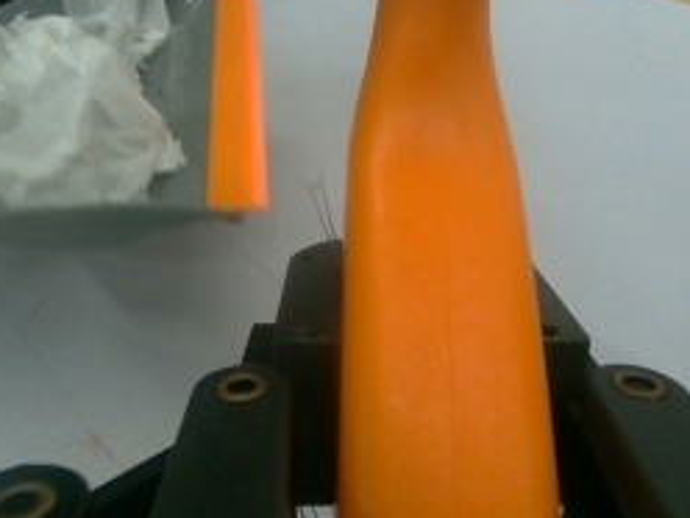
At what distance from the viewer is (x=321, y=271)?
104mm

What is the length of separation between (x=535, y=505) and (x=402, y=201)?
4.0 cm

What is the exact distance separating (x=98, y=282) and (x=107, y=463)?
0.292 feet

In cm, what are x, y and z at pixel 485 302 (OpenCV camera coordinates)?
(1.7, 0.5, 7.5)

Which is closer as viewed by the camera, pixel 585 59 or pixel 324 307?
pixel 324 307

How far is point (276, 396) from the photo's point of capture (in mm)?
72

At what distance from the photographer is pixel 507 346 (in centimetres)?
7.2

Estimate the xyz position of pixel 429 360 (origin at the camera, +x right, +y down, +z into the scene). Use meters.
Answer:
(0.010, 0.012, 0.072)

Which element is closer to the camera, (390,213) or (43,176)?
(390,213)

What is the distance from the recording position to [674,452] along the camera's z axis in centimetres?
6.1

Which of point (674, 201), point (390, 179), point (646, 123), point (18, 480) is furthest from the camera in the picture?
point (646, 123)

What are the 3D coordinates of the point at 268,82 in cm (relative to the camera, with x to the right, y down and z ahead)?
(-4.5, -10.5, 36.0)

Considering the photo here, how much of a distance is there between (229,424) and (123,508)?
1.4 cm

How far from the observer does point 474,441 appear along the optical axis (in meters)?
0.07

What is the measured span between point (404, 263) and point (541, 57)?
0.31 metres

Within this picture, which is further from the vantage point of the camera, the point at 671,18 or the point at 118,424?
the point at 671,18

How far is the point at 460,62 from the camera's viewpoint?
3.53 inches

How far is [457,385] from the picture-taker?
7.0cm

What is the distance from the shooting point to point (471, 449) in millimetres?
67

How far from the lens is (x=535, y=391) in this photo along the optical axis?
0.232ft

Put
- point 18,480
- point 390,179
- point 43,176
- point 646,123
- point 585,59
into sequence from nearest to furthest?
1. point 18,480
2. point 390,179
3. point 43,176
4. point 646,123
5. point 585,59

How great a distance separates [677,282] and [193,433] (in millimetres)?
222

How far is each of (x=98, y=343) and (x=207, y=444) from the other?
8.15 inches
